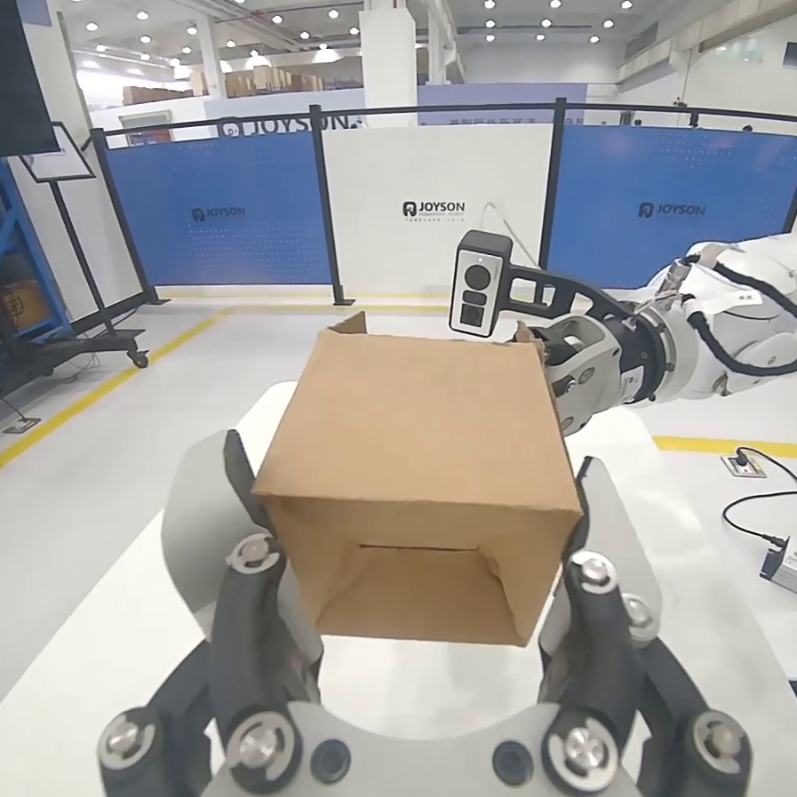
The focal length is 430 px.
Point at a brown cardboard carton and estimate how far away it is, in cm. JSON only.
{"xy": [414, 482], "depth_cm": 10.4}
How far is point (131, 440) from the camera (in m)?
1.69
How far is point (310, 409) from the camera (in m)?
0.12
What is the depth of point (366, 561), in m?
0.13
